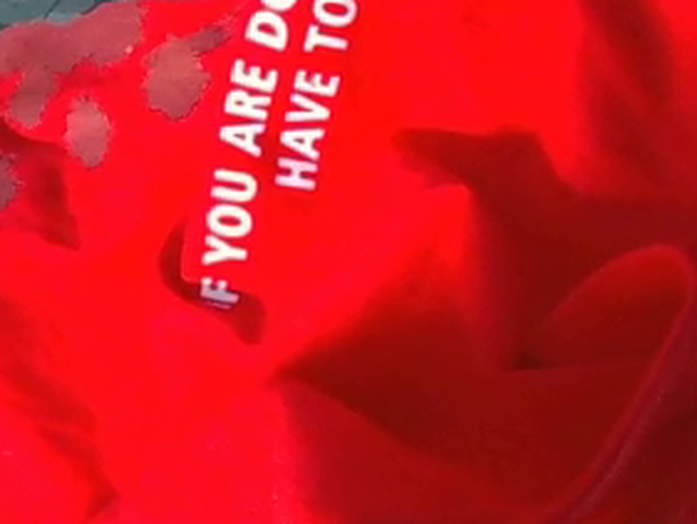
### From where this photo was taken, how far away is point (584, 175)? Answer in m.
0.185 m

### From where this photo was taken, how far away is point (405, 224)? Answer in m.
0.196 m

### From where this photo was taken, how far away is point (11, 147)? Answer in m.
0.262 m

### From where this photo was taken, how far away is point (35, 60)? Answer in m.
0.266 m

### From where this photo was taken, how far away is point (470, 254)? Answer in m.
0.187 m

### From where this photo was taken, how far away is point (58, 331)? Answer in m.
0.244 m

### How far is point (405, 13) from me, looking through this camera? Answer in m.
0.198 m

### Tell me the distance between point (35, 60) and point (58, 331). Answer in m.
0.075 m

